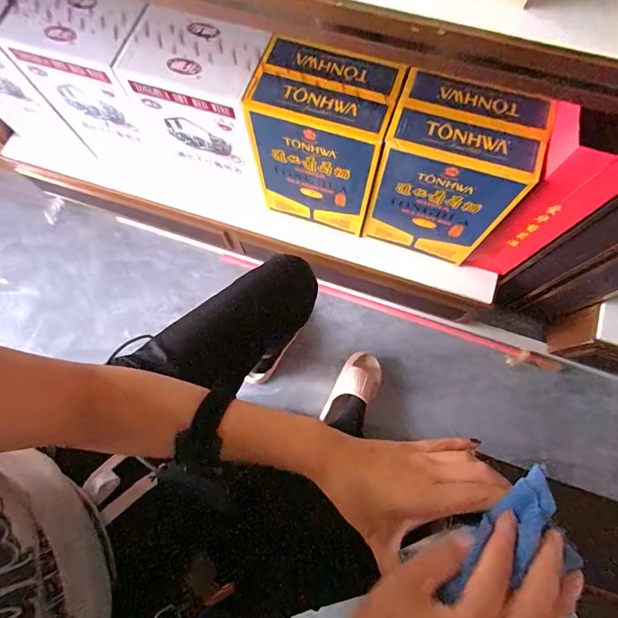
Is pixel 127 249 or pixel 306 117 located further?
pixel 127 249

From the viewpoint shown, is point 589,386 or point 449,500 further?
point 589,386

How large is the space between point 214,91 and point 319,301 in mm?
565

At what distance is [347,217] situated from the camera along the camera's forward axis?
823 millimetres

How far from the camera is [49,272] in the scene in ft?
3.568

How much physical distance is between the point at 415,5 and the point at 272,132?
292mm

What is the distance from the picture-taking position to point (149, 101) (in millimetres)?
666

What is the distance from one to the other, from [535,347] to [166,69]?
103.9 centimetres

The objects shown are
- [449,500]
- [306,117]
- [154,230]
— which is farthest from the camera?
[154,230]

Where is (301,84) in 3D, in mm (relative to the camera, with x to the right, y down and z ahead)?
(-12, -363, 604)

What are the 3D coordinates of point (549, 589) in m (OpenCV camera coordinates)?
(0.143, 0.167, 0.222)

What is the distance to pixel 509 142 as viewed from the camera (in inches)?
22.42

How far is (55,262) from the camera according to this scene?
1090 mm

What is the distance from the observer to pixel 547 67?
0.386 meters

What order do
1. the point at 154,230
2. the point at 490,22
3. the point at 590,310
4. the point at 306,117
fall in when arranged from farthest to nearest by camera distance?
the point at 154,230
the point at 590,310
the point at 306,117
the point at 490,22

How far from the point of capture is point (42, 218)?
108.7 cm

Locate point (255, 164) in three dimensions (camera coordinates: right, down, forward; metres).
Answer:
(-0.109, -0.292, 0.755)

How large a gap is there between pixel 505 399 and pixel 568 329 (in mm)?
228

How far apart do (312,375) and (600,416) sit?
2.474ft

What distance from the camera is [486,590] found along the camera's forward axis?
0.214 meters

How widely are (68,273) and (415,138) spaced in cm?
101.7

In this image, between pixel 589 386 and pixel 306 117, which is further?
pixel 589 386

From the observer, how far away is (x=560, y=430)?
0.951 metres
